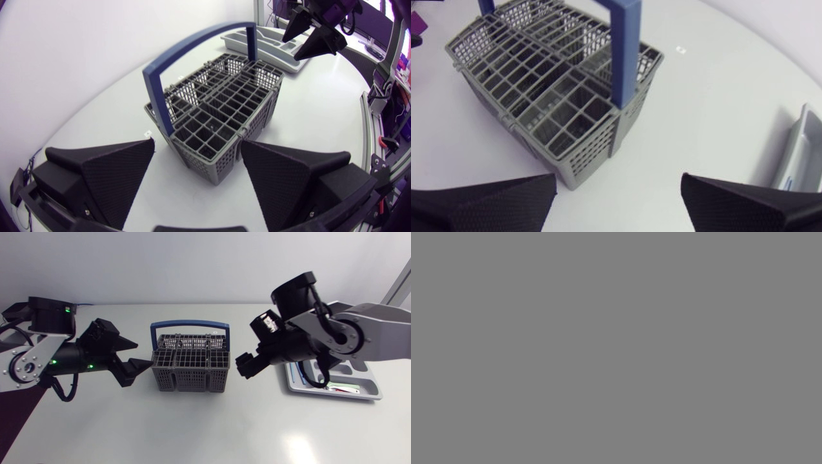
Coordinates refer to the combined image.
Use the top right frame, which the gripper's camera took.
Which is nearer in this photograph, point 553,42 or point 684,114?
point 553,42

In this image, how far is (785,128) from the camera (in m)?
0.332

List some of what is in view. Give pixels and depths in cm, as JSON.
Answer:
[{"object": "basket", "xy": [548, 74], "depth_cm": 18.1}]

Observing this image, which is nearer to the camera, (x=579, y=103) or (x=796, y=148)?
(x=579, y=103)

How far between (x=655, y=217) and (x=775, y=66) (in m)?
0.463

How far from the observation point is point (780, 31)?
0.447 m

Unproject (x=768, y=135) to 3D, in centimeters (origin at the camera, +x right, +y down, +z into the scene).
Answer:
(26.8, 3.1, 32.0)

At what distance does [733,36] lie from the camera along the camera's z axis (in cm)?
46.1

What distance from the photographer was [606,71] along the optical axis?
192mm

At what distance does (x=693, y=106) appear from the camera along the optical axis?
33.2cm

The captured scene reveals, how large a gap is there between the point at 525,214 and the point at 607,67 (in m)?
0.151

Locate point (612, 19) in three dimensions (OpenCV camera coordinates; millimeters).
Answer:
(-3, -52, 110)

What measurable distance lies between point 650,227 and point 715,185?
0.192 metres

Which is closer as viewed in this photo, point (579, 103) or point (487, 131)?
point (579, 103)

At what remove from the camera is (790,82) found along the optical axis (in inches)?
16.06

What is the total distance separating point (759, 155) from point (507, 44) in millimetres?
384

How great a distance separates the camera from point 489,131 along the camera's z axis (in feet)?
0.905

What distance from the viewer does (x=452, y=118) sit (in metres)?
0.279
